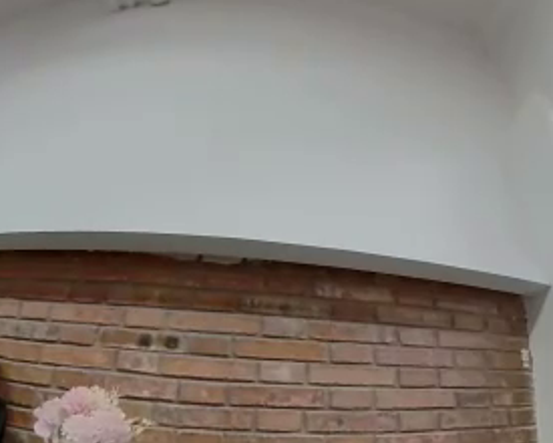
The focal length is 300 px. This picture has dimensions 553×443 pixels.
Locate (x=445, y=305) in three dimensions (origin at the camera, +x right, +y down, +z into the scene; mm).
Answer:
(499, 229, 788)

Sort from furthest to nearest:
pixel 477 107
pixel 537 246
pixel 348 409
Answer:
1. pixel 477 107
2. pixel 537 246
3. pixel 348 409

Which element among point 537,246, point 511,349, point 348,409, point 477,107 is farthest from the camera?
point 477,107

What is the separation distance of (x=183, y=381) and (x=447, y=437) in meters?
0.712

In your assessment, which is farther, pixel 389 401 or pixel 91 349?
pixel 91 349

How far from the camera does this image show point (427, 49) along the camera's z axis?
4.649 ft

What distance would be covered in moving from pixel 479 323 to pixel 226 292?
76.3cm

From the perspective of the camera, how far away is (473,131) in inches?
41.63

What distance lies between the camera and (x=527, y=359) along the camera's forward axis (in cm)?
66.9

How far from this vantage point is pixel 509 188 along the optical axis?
905mm

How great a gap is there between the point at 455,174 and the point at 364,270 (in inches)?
17.84

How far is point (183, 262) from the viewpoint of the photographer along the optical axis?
2.902 feet

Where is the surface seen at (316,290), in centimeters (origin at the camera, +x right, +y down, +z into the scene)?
(10.6, 18.7, 82.3)

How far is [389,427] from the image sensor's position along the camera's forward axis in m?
0.593

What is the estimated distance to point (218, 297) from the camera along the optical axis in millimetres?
822

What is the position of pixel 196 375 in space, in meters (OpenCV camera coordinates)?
(-0.217, 0.361, 0.703)

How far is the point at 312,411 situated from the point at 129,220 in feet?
2.181

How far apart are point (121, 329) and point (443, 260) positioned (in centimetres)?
87.9

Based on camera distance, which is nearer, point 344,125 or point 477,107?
point 344,125

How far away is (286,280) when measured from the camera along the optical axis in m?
0.843

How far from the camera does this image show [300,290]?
824 mm

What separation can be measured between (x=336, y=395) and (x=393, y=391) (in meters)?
0.154

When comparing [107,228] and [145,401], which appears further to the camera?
[107,228]
